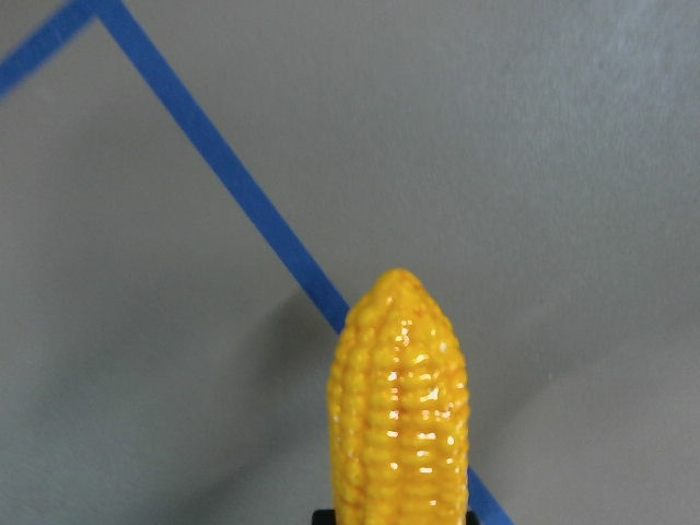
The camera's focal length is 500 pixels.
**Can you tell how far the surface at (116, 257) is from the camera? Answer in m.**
0.218 m

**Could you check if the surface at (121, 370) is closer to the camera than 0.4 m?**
Yes

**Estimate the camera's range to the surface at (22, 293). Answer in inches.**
8.8 in

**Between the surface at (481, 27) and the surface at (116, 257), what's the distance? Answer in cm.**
17.7 cm

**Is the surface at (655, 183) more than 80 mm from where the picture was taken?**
Yes

